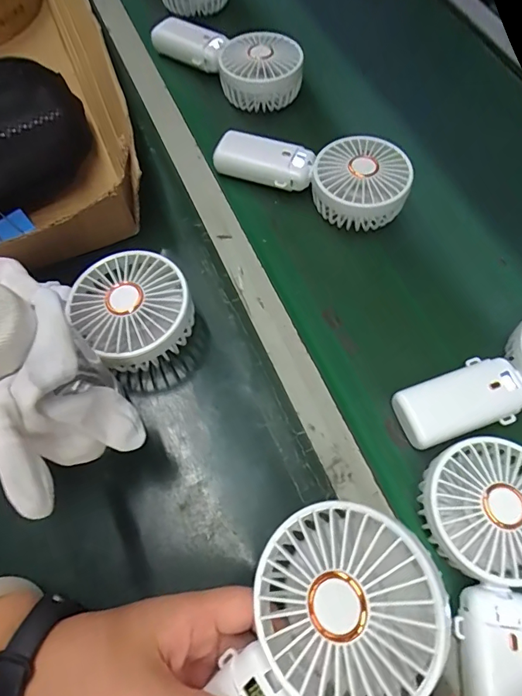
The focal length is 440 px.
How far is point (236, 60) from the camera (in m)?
0.473
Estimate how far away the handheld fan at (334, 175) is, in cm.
42.8
